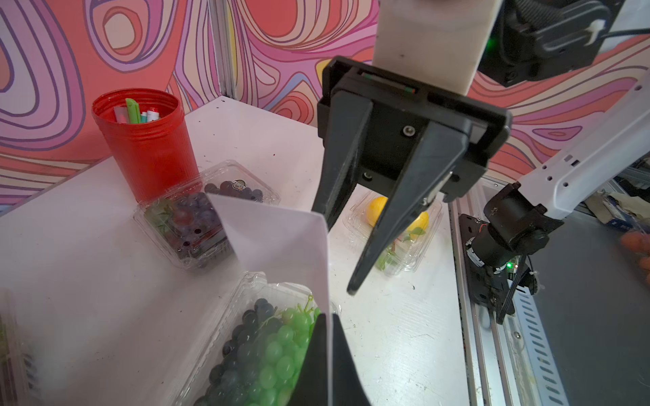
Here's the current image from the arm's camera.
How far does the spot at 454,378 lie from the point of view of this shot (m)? The estimated depth of the spot at 454,378 from the camera is 0.298 m.
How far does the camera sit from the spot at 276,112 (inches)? Seen from the camera, the spot at 276,112 lies at a depth of 30.1 in.
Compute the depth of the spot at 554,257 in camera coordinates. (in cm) In camera coordinates, the spot at 554,257 has a depth of 47.9 cm.
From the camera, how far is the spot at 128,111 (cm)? In camera coordinates, the spot at 128,111 has a depth of 34.2 cm.
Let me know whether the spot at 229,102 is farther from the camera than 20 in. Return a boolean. True
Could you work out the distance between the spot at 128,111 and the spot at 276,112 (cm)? The spot at 128,111 and the spot at 276,112 are 46.7 cm apart.
